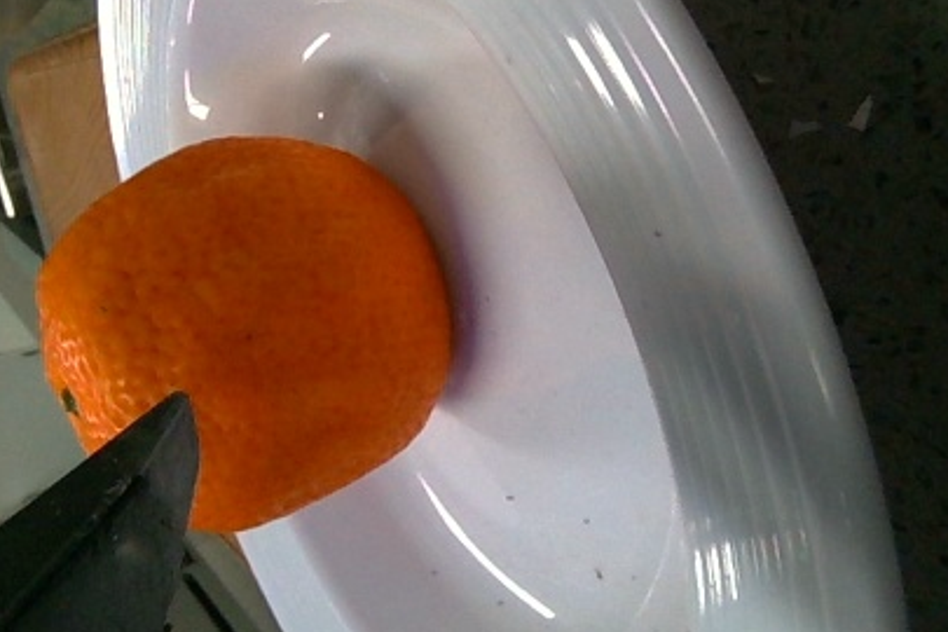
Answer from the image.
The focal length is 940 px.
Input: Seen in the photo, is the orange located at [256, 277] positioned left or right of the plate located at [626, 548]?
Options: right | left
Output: left
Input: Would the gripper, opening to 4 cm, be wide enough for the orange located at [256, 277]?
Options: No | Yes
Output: No
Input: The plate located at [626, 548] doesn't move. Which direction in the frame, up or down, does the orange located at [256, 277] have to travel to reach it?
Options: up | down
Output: down
